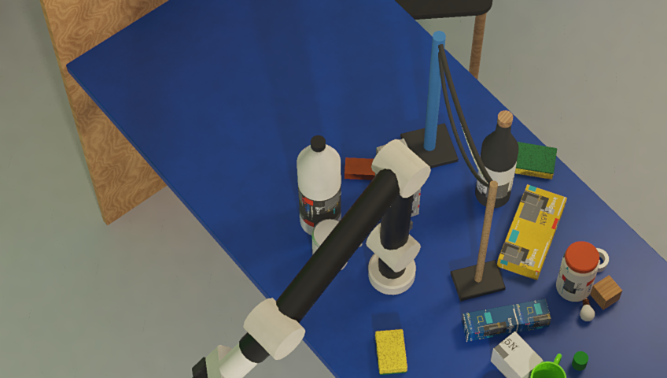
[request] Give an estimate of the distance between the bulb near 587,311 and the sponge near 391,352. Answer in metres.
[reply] 0.41 m
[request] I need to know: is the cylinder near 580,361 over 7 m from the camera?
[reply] Nope
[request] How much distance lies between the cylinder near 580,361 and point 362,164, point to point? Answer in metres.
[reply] 0.63 m
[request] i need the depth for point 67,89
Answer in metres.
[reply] 3.50 m
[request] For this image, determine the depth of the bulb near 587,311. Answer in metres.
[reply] 3.06 m
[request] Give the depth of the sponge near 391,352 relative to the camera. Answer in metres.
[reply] 3.02 m
